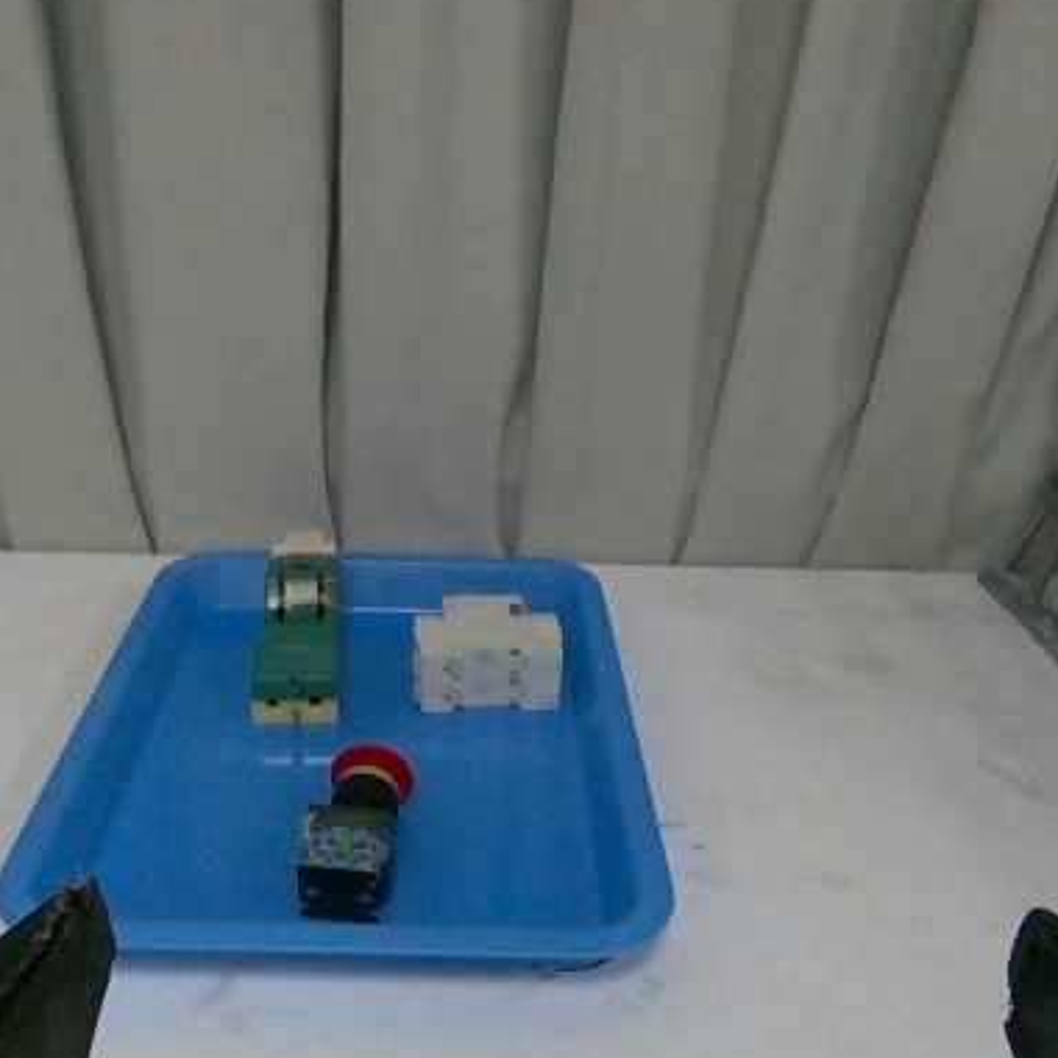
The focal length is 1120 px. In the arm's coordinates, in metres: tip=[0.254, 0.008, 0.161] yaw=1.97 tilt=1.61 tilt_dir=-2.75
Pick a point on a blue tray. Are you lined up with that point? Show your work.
Blue tray: at (611, 861)
Where the gripper would land if lowered vertically: below the picture
Gap right in the picture ≈ 0.071 m
Gap up in the picture ≈ 0.307 m
Picture right, in the arm's axes = (cos(yaw), sin(yaw)) = (cos(1.97), sin(1.97)) = (-0.389, 0.921)
Picture up, in the arm's axes = (-sin(yaw), cos(yaw)) = (-0.921, -0.389)
Move = gap right × picture right + gap up × picture up = 0.071 × (-0.389, 0.921) + 0.307 × (-0.921, -0.389) = (-0.310, -0.054) m
Goal = tip + move = (0.254, 0.008) + (-0.310, -0.054) = (-0.056, -0.046) m
Distance to move = √((-0.310)² + (-0.054)²) = 0.315 m
Lined up (within 0.02 m)? 0.315 ≥ 0.02, so no
